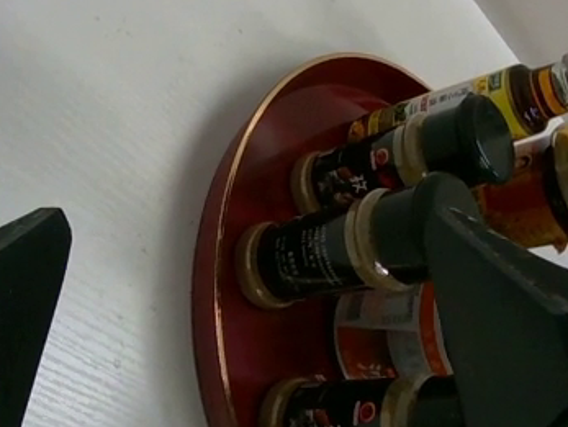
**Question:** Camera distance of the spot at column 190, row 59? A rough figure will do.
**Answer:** Looks like 30 centimeters.

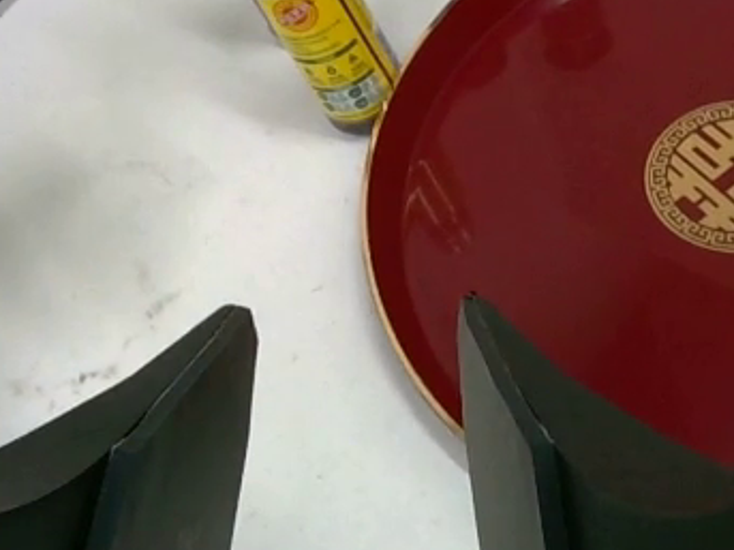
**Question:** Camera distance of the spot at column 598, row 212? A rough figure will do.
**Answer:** Looks like 35 centimeters.

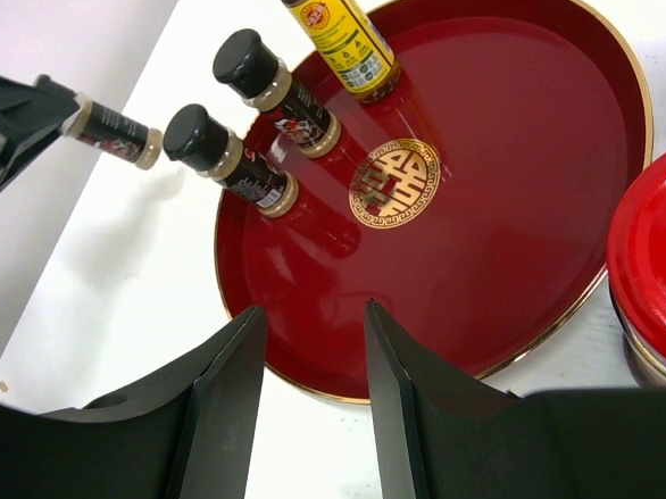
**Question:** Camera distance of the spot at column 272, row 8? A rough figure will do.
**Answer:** Looks like 50 centimeters.

